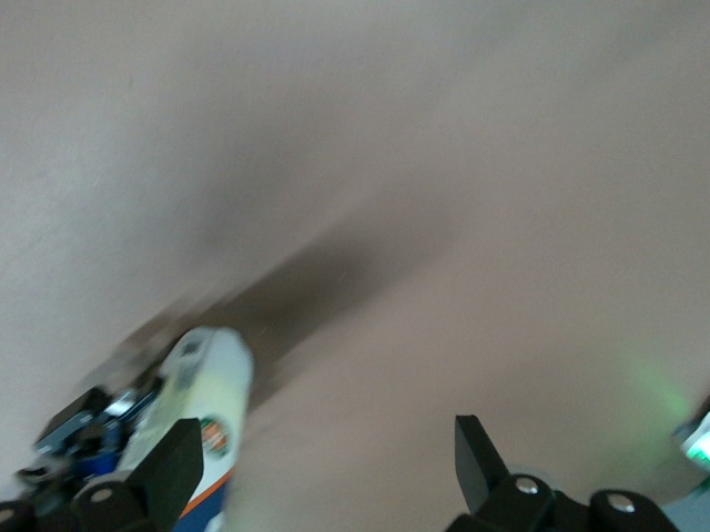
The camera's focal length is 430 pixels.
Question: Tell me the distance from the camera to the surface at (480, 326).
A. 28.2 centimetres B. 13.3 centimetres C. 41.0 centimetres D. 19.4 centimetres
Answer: C

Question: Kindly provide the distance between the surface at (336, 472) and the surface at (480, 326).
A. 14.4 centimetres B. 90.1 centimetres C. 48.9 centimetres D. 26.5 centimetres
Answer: D

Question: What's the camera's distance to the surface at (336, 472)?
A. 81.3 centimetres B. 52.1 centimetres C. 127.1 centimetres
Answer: B

